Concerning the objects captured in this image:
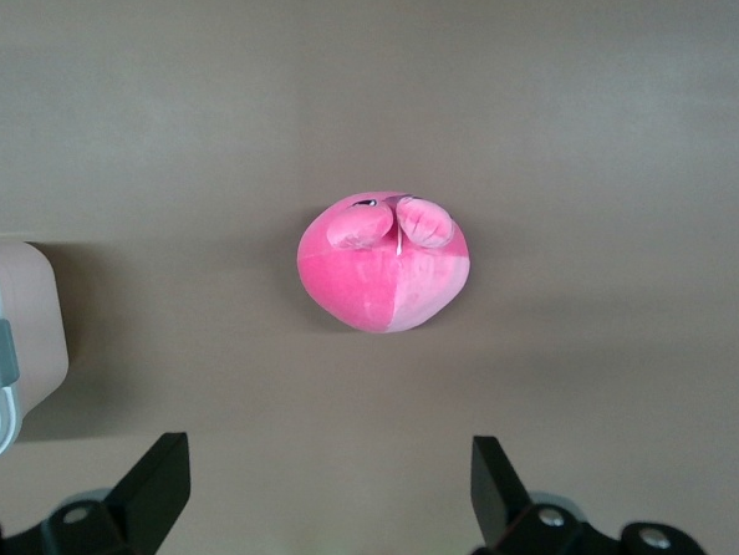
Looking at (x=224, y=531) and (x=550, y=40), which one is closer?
(x=550, y=40)

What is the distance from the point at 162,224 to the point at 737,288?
0.726m

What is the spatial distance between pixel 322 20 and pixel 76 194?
359mm

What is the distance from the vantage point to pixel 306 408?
625mm

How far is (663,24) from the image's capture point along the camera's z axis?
21.85 inches

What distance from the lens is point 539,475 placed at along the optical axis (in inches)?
25.52

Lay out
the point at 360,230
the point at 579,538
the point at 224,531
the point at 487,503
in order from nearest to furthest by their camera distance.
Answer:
the point at 579,538
the point at 487,503
the point at 360,230
the point at 224,531

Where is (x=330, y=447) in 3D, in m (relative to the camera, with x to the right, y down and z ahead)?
(-0.052, 0.224, 0.635)

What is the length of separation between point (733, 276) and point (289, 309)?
22.21 inches

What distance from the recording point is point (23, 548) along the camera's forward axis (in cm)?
10.3

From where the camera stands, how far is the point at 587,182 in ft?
1.916

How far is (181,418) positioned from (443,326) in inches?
14.19

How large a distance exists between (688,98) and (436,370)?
44.8 centimetres

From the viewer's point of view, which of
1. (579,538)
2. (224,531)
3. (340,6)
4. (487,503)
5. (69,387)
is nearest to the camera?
(579,538)

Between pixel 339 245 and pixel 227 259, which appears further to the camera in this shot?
pixel 227 259

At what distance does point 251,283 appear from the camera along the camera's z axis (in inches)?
23.48

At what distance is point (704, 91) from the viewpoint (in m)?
0.569

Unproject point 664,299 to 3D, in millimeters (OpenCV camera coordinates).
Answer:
(376, 28, 611)

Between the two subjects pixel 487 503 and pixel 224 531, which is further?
pixel 224 531

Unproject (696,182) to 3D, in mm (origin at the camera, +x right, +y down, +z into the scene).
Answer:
(401, -117, 587)

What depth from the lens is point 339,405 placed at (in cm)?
62.6

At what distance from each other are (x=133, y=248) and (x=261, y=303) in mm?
170

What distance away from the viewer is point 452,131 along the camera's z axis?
571 millimetres
